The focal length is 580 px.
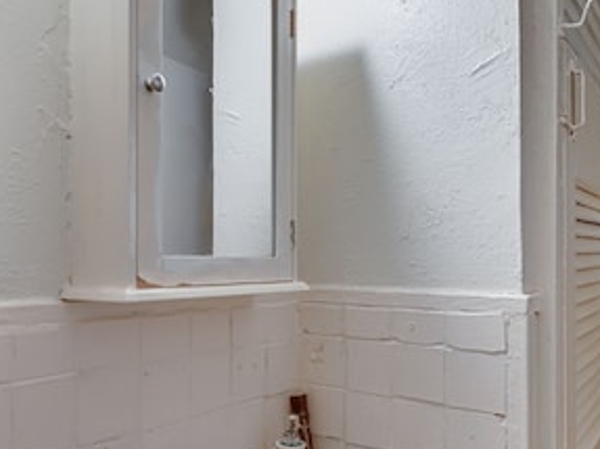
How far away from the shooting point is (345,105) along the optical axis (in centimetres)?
125

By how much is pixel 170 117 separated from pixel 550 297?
2.43ft

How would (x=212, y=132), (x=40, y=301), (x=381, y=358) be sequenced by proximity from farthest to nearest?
(x=381, y=358), (x=212, y=132), (x=40, y=301)

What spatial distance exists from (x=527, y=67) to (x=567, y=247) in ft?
1.15

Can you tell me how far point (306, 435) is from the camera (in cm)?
121

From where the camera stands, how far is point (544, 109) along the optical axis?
1.08 m

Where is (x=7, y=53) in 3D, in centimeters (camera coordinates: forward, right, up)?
(81, -40, 23)

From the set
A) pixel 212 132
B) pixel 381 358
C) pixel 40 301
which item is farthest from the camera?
pixel 381 358

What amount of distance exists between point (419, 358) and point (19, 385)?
70 cm

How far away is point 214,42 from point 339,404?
2.47 feet

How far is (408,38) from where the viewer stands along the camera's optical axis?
1181mm

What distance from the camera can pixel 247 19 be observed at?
104cm

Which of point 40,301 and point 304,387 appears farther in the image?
point 304,387

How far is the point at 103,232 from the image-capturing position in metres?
0.82

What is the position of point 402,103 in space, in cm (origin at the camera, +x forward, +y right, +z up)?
(118, 20, 23)

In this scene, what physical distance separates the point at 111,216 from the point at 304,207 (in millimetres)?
563

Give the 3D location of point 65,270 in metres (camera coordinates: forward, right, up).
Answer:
(0.86, -0.35, -0.07)

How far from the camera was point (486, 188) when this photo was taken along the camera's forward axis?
3.52 ft

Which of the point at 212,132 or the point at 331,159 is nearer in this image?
the point at 212,132

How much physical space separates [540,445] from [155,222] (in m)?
0.79

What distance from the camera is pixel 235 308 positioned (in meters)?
1.12

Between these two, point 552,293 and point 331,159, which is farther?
point 331,159

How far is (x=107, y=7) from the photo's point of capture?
2.76ft
